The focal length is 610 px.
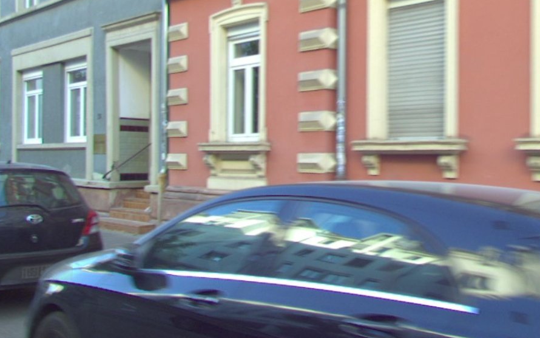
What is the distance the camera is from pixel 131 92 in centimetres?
1297

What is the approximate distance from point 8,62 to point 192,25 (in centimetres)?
855

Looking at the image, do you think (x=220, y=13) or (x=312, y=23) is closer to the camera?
(x=312, y=23)

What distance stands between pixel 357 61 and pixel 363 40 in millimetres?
277

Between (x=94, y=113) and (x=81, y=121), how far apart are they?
3.64 feet

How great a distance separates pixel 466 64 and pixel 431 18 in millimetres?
834

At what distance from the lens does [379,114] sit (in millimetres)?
7544

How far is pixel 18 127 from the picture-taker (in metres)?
16.5

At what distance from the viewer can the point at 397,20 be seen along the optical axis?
24.6 feet

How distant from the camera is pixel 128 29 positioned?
12.0 meters

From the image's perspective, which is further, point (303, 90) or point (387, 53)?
point (303, 90)

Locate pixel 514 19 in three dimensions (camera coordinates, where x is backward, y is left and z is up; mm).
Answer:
(-6088, -2584, 1542)

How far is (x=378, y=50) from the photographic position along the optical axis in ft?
24.7

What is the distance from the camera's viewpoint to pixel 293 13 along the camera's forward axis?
8.41m

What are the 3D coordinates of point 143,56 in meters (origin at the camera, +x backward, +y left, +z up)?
(-13.07, 2.59, 2.29)

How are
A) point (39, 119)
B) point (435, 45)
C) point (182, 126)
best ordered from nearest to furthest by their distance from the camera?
point (435, 45), point (182, 126), point (39, 119)

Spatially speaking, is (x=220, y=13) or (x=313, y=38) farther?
(x=220, y=13)

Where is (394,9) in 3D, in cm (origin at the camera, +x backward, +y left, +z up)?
(-753, -158, 198)

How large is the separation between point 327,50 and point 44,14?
9.44 metres

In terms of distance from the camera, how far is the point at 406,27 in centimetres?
740

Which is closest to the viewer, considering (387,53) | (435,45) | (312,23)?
(435,45)

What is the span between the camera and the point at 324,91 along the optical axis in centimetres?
799

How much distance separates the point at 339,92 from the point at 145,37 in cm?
521
